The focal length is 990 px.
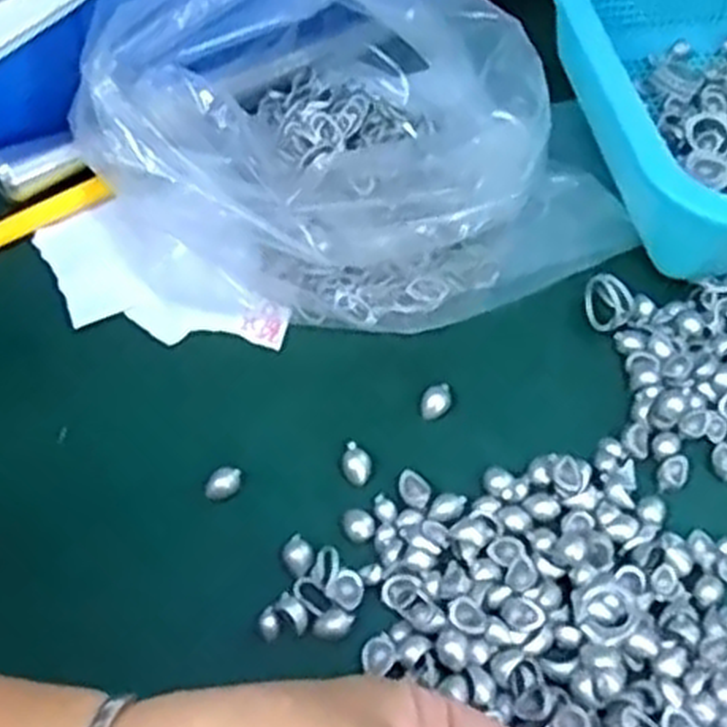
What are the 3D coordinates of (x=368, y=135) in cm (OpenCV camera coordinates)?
(0.2, -8.8, 38.0)

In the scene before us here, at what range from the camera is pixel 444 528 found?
328 millimetres

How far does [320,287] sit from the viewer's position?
0.376 meters

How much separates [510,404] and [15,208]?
8.07 inches

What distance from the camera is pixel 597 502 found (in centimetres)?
33.4

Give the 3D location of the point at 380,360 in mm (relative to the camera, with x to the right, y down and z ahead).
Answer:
(6, -1, 365)

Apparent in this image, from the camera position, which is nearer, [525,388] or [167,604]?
[167,604]

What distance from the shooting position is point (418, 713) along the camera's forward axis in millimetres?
246

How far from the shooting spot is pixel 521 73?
36.4 centimetres

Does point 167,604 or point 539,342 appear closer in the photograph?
point 167,604

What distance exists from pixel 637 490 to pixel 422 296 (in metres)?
0.106

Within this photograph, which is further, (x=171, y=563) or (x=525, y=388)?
(x=525, y=388)

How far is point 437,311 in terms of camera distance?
0.376 m

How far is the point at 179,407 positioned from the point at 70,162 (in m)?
0.113

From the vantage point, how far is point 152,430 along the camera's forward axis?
1.152 ft

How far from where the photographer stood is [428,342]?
368 millimetres

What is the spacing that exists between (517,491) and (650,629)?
0.060 metres

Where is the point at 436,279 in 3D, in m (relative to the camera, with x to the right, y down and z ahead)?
(0.028, -0.032, 0.381)

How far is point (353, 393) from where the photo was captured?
35.8 cm

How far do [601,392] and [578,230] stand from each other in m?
0.072

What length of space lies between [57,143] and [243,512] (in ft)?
0.559
